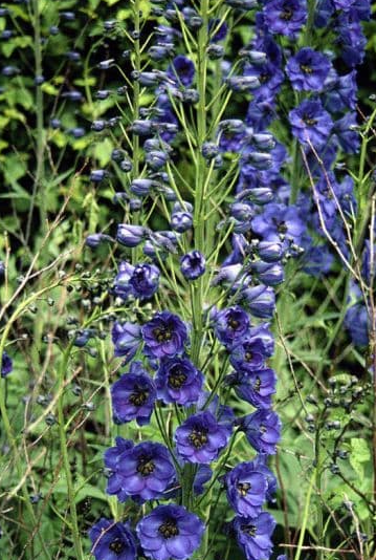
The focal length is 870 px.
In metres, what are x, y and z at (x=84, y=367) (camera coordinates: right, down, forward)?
(-0.45, 0.38, 3.78)

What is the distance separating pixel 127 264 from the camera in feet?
7.29

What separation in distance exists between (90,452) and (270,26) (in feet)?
6.35

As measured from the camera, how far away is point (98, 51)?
452 cm

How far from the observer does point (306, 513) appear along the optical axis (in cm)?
228

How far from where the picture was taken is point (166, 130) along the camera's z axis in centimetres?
238

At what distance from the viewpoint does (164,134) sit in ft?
9.19

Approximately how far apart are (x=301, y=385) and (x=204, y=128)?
1033mm

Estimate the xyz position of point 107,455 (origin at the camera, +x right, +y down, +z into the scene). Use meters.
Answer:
(-0.20, 0.44, 2.16)

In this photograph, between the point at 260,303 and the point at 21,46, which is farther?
the point at 21,46

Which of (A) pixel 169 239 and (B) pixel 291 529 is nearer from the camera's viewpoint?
(A) pixel 169 239

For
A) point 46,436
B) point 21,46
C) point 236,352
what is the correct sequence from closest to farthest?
point 236,352
point 46,436
point 21,46

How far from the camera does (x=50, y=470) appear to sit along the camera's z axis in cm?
303

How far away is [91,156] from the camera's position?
15.1 feet

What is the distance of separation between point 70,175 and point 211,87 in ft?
3.24

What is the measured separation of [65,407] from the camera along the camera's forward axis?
360cm

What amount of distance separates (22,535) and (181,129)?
214cm

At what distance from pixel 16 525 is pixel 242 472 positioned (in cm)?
145

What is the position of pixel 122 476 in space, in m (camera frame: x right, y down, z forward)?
(-0.16, 0.46, 2.05)

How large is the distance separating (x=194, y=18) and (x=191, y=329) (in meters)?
0.78

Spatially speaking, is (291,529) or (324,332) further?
(324,332)

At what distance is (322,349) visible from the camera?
431 cm

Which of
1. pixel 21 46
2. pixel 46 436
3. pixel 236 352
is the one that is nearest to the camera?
pixel 236 352
